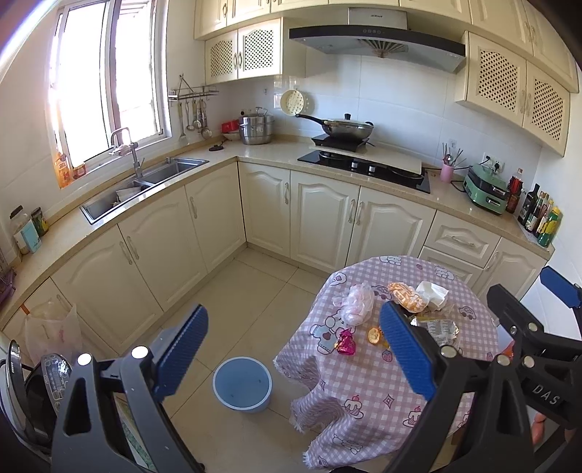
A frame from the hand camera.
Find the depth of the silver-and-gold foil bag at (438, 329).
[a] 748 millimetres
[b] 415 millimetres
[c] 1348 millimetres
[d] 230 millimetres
b
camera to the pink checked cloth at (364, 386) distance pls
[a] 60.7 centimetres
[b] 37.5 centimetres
b
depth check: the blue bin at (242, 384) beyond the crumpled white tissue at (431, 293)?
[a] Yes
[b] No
a
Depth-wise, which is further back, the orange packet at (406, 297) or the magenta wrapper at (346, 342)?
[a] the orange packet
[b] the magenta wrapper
a
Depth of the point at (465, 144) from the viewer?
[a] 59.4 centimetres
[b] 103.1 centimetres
b
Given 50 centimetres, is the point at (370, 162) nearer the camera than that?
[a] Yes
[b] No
b
